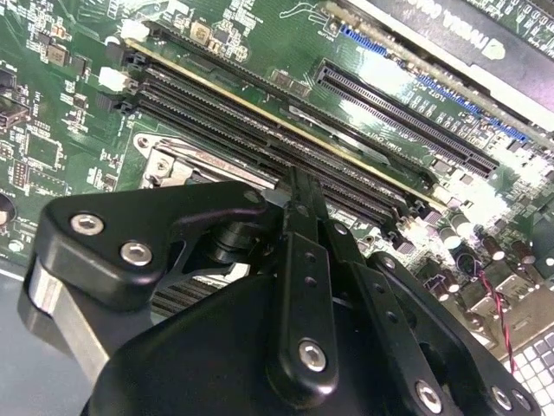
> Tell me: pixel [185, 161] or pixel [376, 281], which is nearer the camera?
pixel [376, 281]
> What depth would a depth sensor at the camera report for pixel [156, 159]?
approximately 16.6 cm
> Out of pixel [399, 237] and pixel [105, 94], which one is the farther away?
pixel [399, 237]
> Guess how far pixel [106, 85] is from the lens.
approximately 13.5 cm
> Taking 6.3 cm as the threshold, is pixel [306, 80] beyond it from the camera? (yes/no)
yes
